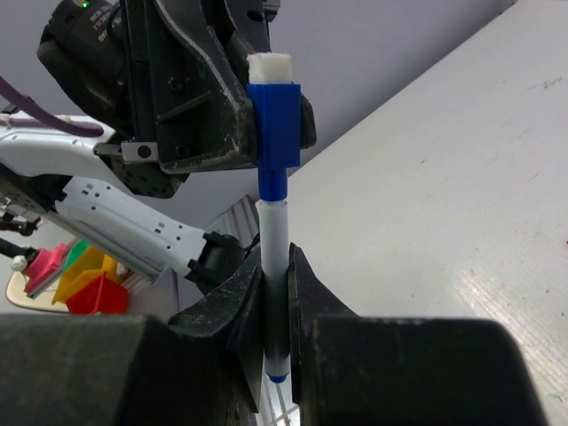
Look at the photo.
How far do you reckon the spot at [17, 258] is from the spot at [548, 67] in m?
1.587 m.
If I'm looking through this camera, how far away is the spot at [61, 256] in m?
1.289 m.
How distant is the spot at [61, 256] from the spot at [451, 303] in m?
1.365 m.
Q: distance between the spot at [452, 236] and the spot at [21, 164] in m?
0.528 m.
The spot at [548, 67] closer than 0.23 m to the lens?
No.
